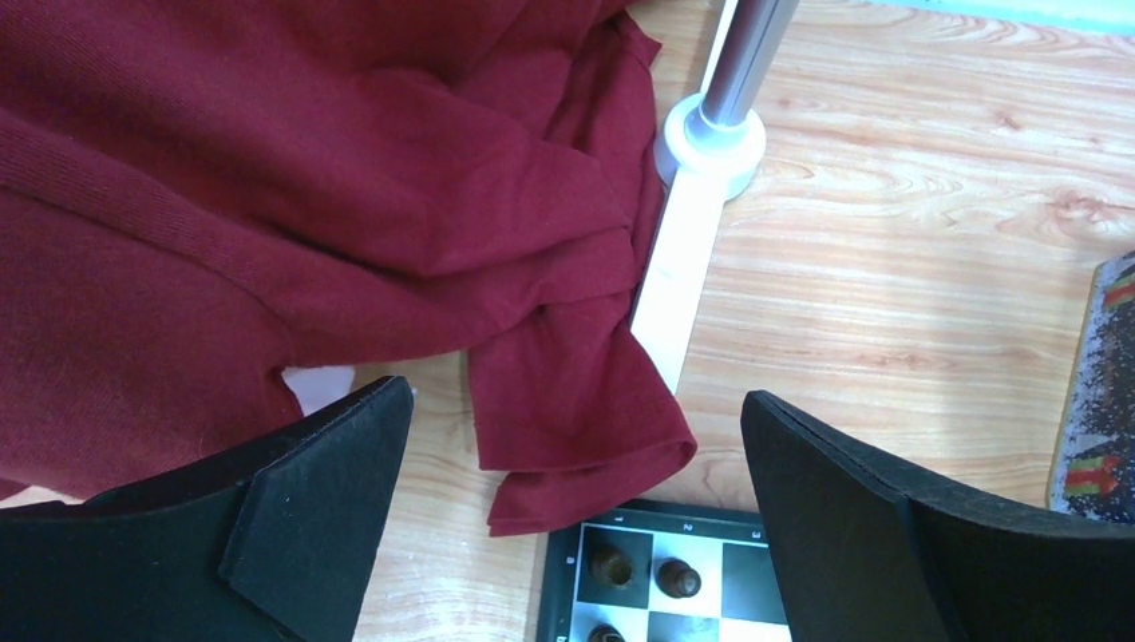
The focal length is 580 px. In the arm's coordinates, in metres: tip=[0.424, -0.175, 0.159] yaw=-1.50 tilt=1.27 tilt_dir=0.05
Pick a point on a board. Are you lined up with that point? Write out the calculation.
Board: at (660, 531)
Where the gripper would land if lowered vertically: (560, 461)
Error right in the picture ≈ 0.047 m
Error up in the picture ≈ -0.025 m
Picture right, in the arm's axes = (cos(yaw), sin(yaw)) = (cos(-1.50), sin(-1.50)) = (0.071, -0.997)
Picture up, in the arm's axes = (-sin(yaw), cos(yaw)) = (0.997, 0.071)
Move = error right * picture right + error up * picture up = 0.047 * (0.071, -0.997) + (-0.025) * (0.997, 0.071) = (-0.022, -0.049) m
New position = tip + move = (0.424, -0.175) + (-0.022, -0.049) = (0.402, -0.224) m
Length of the move = sqrt((-0.022)^2 + (-0.049)^2) = 0.054 m
Lined up (within 0.02 m)? 0.054 >= 0.02, so no
